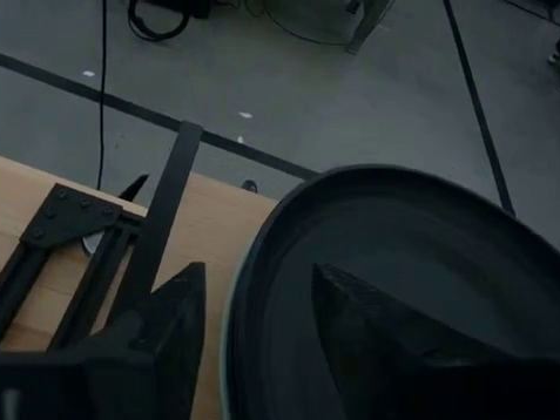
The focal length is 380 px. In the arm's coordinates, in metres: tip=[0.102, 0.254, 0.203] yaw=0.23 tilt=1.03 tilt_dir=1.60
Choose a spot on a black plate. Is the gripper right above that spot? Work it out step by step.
Black plate: at (488, 253)
Going straight down, the gripper lands at: (151, 412)
Offset right in the picture: about 0.130 m
Offset up in the picture: about 0.046 m
Picture right, in the arm's axes = (cos(yaw), sin(yaw)) = (cos(0.23), sin(0.23)) = (0.974, 0.228)
Picture up, in the arm's axes = (-sin(yaw), cos(yaw)) = (-0.228, 0.974)
Move = offset right * picture right + offset up * picture up = 0.130 * (0.974, 0.228) + 0.046 * (-0.228, 0.974) = (0.116, 0.074) m
New position = tip + move = (0.102, 0.254) + (0.116, 0.074) = (0.218, 0.328) m
Length of the move = sqrt(0.116^2 + 0.074^2) = 0.138 m
Lined up (within 0.02 m)? 0.138 >= 0.02, so no
